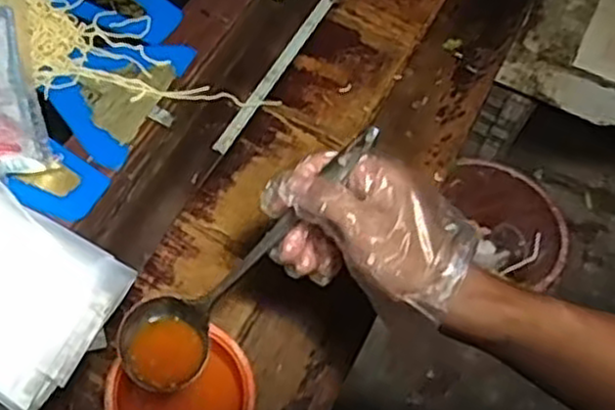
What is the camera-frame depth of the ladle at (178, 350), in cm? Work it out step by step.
Edge pixels: (372, 127), (166, 393)
Real size across the line of sight ≈ 21.7 cm
Size in the image = √((372 - 166)² + (393 - 127)²) = 336 px
Focal length ≈ 750 px
Depth = focal length · real size / size in the image = 750 · 21.7 / 336 = 48.4 cm
